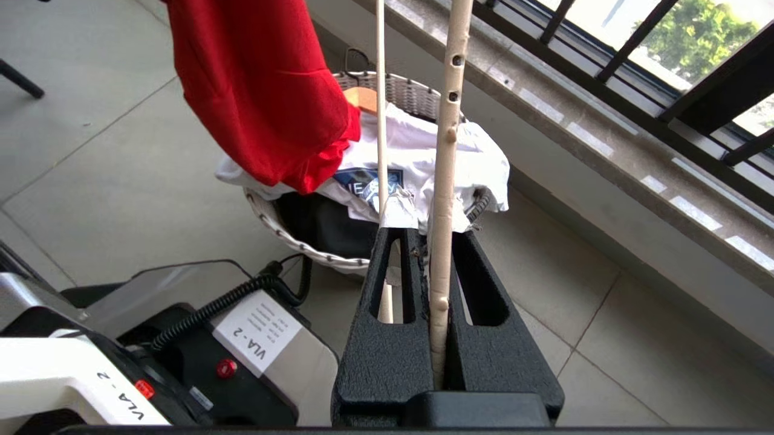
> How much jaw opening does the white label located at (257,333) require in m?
0.099 m.
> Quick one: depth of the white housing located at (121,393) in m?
0.358 m.
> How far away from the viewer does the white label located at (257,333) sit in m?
0.602 m.
